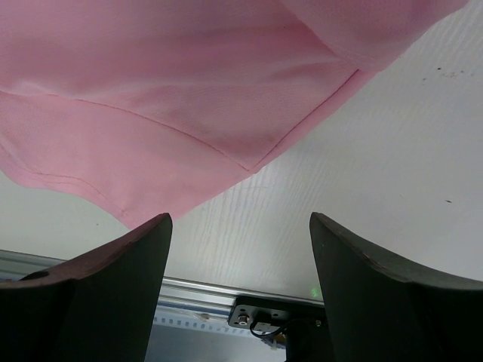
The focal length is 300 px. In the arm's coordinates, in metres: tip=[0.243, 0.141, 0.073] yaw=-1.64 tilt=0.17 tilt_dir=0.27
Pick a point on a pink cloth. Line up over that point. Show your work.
Pink cloth: pixel (141, 105)
Going straight down, the gripper lands at: (246, 149)
Gap right in the image ≈ -0.064 m
Gap up in the image ≈ 0.031 m
Image right, in the arm's axes = (cos(yaw), sin(yaw)) = (cos(-1.64), sin(-1.64)) = (-0.069, -0.998)
Image up, in the arm's axes = (-sin(yaw), cos(yaw)) = (0.998, -0.069)
Move = gap right × image right + gap up × image up = -0.064 × (-0.069, -0.998) + 0.031 × (0.998, -0.069) = (0.035, 0.062) m
New position = tip + move = (0.243, 0.141) + (0.035, 0.062) = (0.278, 0.203) m
Distance to move = √(0.035² + 0.062²) = 0.071 m
Already lined up (within 0.02 m)? 0.071 ≥ 0.02, so no
